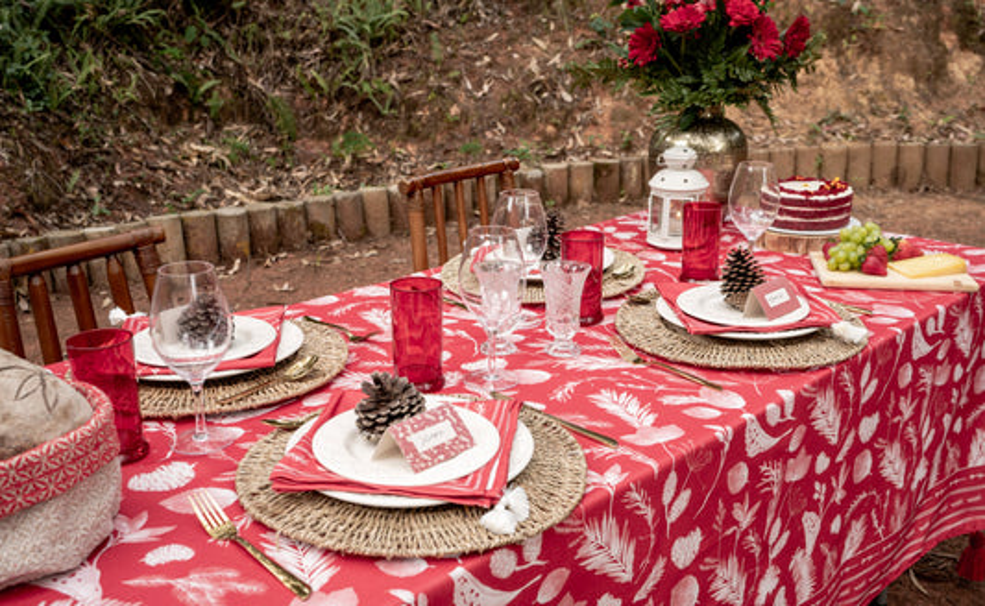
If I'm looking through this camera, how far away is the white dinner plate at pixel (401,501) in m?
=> 1.30m.
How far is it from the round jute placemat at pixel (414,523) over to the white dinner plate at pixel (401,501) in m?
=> 0.03m.
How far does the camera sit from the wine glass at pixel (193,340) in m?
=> 1.45m.
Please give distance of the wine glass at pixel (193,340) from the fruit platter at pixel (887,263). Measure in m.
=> 1.27m.
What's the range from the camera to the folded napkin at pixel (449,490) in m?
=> 1.31m.
